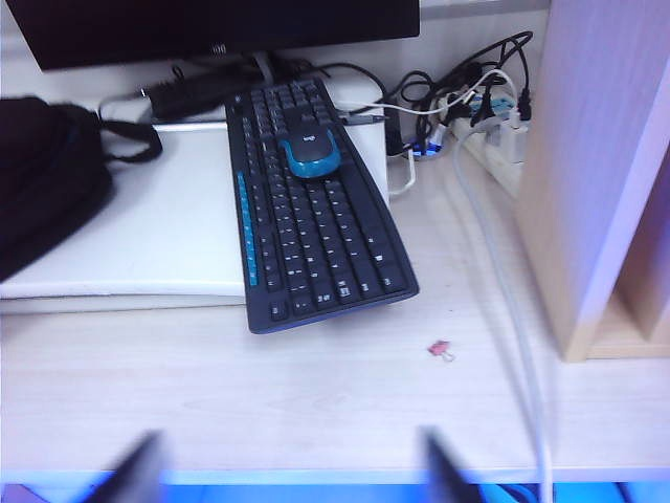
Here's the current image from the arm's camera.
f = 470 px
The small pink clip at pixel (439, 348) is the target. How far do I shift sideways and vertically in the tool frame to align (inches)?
You'd move 3.6 in right and 8.6 in down.
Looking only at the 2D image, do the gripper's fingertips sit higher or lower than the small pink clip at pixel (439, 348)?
In the 2D image, the gripper's fingertips appear lower than the small pink clip at pixel (439, 348).
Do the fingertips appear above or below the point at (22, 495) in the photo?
The fingertips appear above the point at (22, 495) in the photo.
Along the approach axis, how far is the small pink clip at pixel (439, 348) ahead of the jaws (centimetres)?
About 26.0 cm, forward only.
